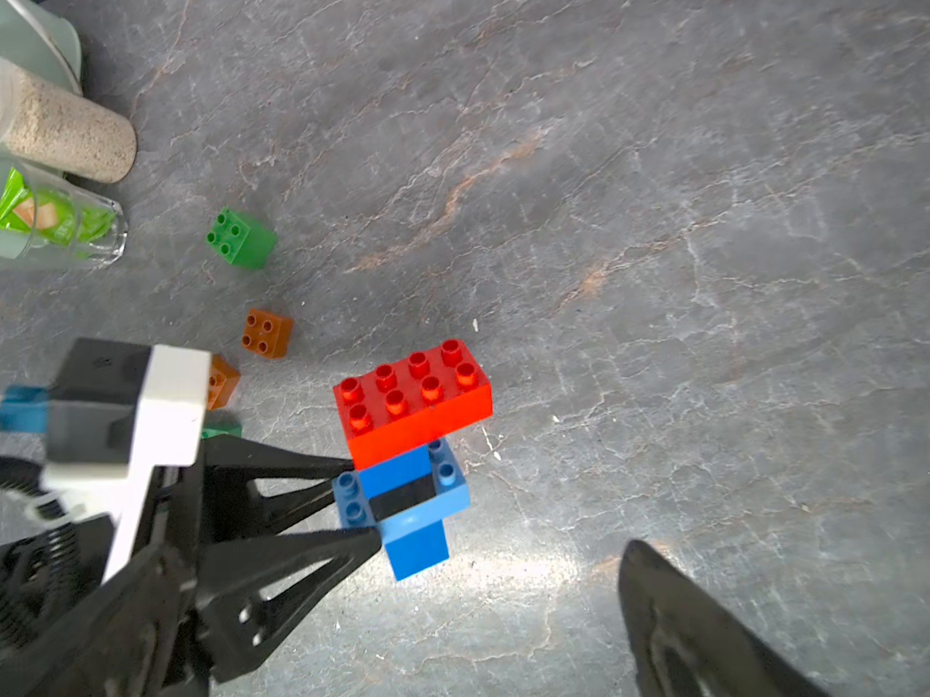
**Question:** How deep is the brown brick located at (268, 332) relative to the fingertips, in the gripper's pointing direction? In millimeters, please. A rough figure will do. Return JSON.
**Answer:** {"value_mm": 249}

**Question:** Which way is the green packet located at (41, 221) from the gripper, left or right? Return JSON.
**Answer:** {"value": "left"}

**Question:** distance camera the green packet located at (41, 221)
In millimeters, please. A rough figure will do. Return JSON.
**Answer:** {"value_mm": 352}

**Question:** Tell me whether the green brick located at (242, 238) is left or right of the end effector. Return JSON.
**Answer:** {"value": "left"}

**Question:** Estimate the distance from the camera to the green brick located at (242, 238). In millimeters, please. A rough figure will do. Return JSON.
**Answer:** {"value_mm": 349}

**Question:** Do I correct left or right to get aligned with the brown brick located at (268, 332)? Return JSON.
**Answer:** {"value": "left"}

